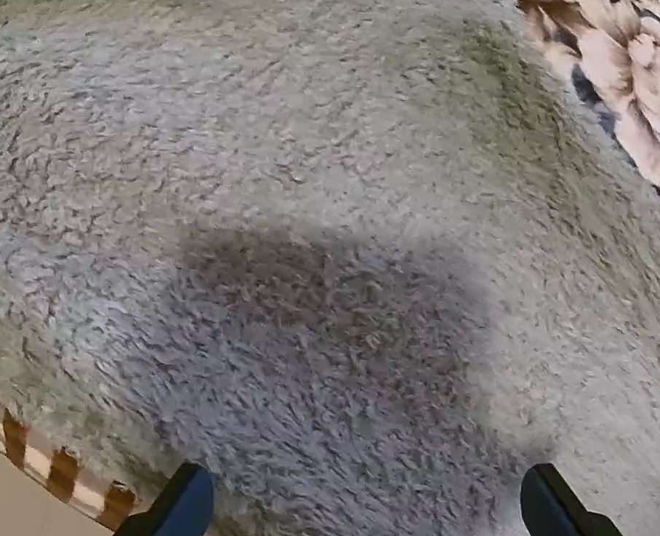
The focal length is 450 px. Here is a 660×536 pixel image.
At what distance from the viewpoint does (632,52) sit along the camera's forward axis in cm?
24.5

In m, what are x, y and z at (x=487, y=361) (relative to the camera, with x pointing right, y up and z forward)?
(0.062, -0.036, 0.160)

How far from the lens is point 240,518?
127 mm

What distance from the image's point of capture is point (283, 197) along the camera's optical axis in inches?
5.96

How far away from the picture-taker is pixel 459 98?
0.565ft

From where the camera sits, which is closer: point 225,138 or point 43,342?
point 43,342

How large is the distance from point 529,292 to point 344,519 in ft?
0.387

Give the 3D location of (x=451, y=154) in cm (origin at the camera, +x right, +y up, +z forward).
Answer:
(4.8, 4.7, 16.9)

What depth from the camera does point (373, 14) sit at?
0.171m

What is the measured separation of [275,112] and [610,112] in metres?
0.213

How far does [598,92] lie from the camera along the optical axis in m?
0.226

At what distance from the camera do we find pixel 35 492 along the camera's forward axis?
0.526 meters

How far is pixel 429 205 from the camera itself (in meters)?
0.164

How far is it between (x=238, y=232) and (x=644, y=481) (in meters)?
0.228

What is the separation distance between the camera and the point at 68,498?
16.3 centimetres

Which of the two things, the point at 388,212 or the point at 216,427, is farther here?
the point at 388,212

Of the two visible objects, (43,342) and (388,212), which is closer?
(43,342)

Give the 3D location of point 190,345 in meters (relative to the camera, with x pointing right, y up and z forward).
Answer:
(-0.045, -0.024, 0.134)

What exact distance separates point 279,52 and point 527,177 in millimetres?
116

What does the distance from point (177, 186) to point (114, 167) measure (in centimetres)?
2.6

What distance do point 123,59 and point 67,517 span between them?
70.6 cm
